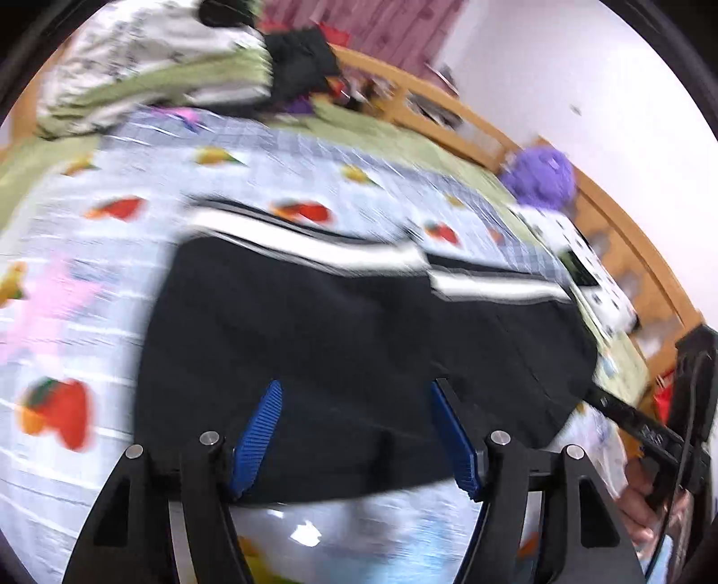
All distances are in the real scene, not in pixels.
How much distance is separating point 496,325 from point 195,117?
2.122ft

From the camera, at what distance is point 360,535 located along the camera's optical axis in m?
0.142

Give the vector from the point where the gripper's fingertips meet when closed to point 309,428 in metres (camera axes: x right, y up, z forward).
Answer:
(-0.030, -0.044, 0.044)

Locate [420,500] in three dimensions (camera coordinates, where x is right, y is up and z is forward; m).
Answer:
(0.051, -0.145, 0.172)

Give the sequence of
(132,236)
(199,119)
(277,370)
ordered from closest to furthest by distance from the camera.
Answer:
1. (277,370)
2. (132,236)
3. (199,119)

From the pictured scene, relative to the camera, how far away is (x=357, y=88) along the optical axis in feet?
4.592

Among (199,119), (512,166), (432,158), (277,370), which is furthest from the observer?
(512,166)

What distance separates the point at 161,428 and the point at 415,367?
0.679ft

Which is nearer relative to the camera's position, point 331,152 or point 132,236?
point 132,236

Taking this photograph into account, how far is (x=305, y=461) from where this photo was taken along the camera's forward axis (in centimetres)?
16.0

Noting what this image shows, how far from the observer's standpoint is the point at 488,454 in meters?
0.068

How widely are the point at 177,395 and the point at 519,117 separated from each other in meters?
2.019

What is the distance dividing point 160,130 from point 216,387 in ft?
1.676

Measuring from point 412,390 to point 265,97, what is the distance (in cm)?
64.9

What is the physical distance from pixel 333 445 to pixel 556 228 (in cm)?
117.2

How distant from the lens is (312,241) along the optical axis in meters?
0.259

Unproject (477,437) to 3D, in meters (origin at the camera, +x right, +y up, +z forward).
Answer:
(0.039, -0.040, 0.075)

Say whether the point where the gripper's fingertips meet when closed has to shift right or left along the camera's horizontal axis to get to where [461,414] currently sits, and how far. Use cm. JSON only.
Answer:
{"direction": "right", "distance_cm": 3.8}

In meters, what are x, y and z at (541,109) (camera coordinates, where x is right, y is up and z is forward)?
(1.133, 1.217, 1.026)

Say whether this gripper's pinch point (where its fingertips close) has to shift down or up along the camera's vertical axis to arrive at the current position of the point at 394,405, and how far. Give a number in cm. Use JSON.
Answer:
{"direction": "down", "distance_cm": 3.8}

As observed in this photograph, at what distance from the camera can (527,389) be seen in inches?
11.24

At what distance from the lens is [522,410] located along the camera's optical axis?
26.5cm

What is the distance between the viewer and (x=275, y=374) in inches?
7.44

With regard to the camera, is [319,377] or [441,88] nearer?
[319,377]

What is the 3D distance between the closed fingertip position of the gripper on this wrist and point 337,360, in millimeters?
81

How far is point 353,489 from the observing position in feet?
0.528

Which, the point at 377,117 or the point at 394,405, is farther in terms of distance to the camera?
the point at 377,117
